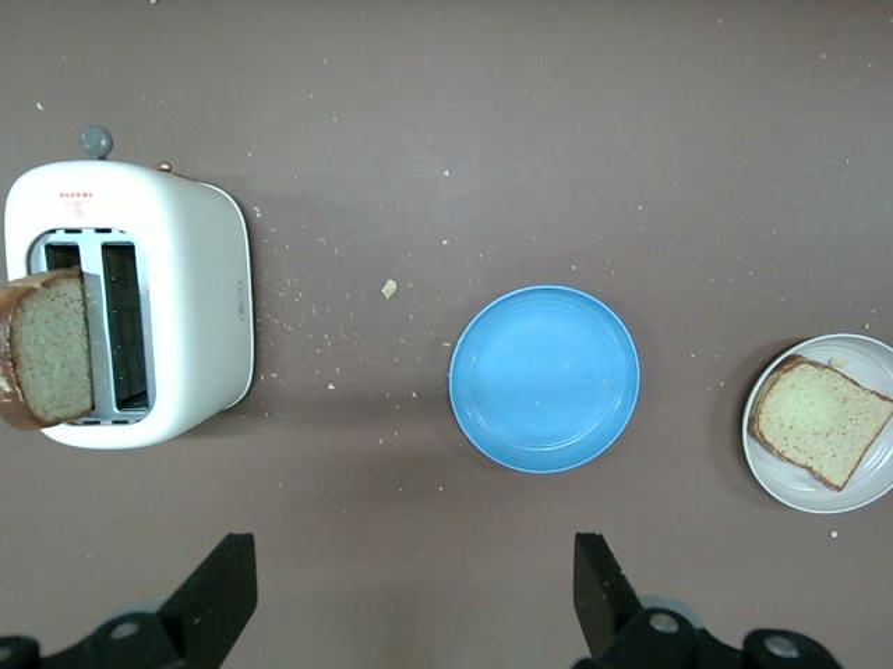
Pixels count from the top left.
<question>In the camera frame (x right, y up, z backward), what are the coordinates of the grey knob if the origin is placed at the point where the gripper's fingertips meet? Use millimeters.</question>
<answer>(-260, 216, -242)</answer>
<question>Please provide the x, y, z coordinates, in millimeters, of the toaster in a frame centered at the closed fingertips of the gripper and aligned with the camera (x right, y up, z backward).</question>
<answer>(-208, 139, -236)</answer>
